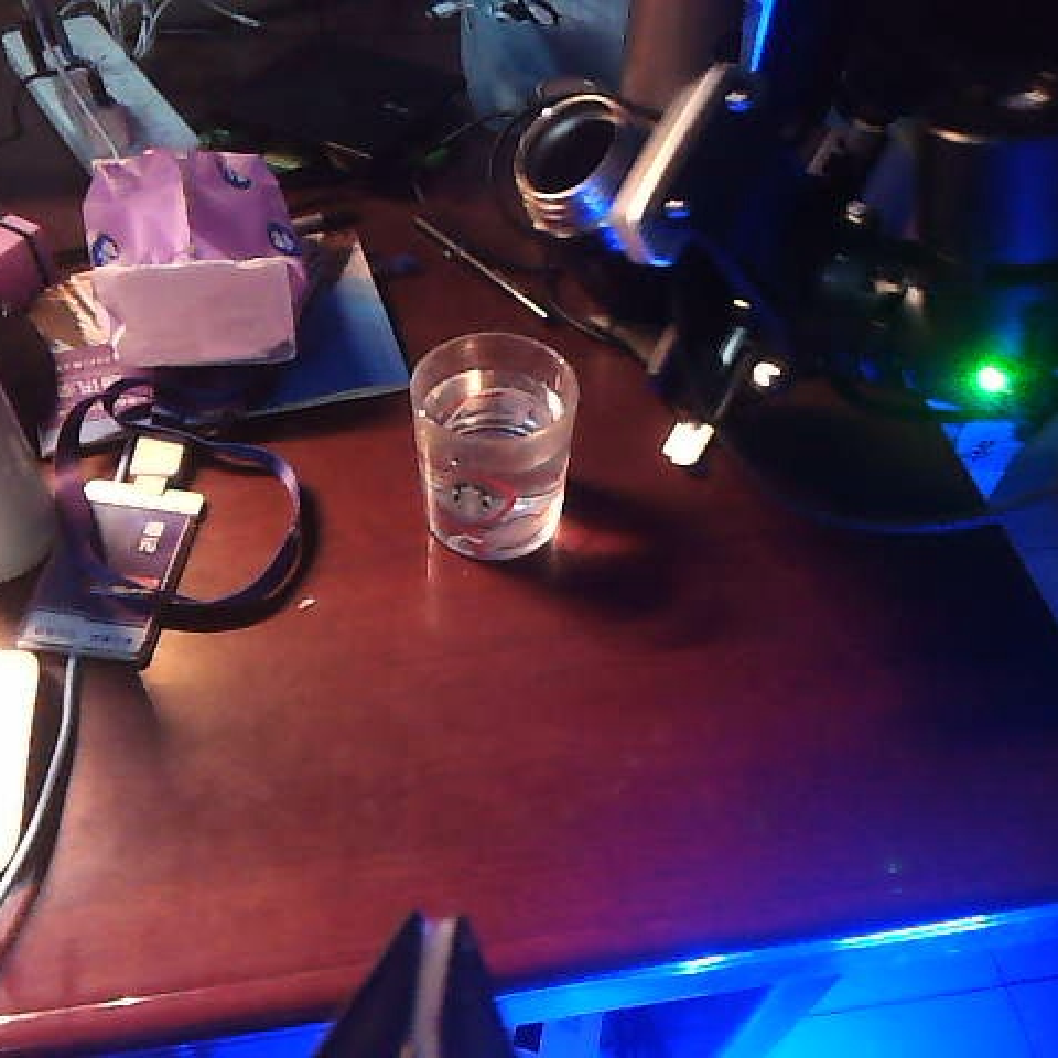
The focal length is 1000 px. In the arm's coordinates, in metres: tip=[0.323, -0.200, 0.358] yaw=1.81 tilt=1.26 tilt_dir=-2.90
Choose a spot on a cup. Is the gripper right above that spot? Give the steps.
Cup: at (492, 395)
Spot straight below the gripper: below the image
Offset right in the image ≈ -0.017 m
Offset up in the image ≈ 0.345 m
Image right, in the arm's axes = (cos(yaw), sin(yaw)) = (cos(1.81), sin(1.81)) = (-0.237, 0.972)
Image up, in the arm's axes = (-sin(yaw), cos(yaw)) = (-0.972, -0.237)
Move = offset right × image right + offset up × image up = -0.017 × (-0.237, 0.972) + 0.345 × (-0.972, -0.237) = (-0.331, -0.098) m
Goal = tip + move = (0.323, -0.200) + (-0.331, -0.098) = (-0.008, -0.298) m
Distance to move = √((-0.331)² + (-0.098)²) = 0.345 m
Lined up (within 0.02 m)? 0.345 ≥ 0.02, so no
